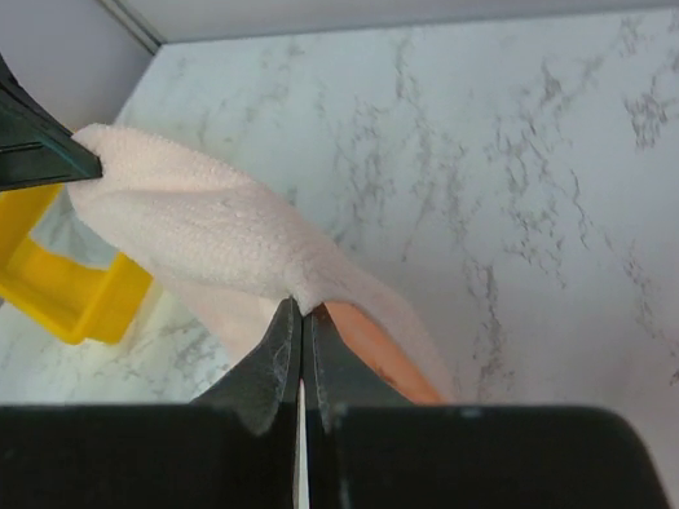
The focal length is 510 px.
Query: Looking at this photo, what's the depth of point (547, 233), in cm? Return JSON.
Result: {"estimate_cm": 39.1}
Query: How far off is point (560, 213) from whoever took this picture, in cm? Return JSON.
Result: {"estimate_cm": 39.2}
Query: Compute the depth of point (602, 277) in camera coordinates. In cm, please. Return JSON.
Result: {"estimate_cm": 36.0}
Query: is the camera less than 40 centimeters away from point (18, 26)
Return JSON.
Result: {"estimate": false}
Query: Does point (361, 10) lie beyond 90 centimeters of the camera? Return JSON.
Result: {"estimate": false}
